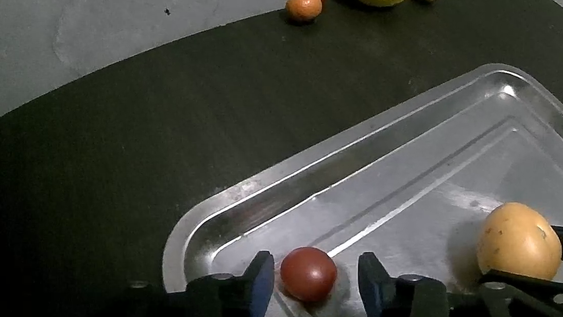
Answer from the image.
Operator: Horizontally in the photo, is the path from the small dark-red fruit seen at column 308, row 273 to the steel tray seen at column 513, row 103 to the right or to the left?
Robot: right
Operator: With the small dark-red fruit seen at column 308, row 273 as the destination, does the steel tray seen at column 513, row 103 travel closer to the camera or farther from the camera?
Robot: closer
Operator: With the small dark-red fruit seen at column 308, row 273 as the fixed target, is the steel tray seen at column 513, row 103 moved down or up in the image?
Robot: down
Operator: Is the small dark-red fruit seen at column 308, row 273 broader than 0.01 m? (yes/no)
Robot: yes
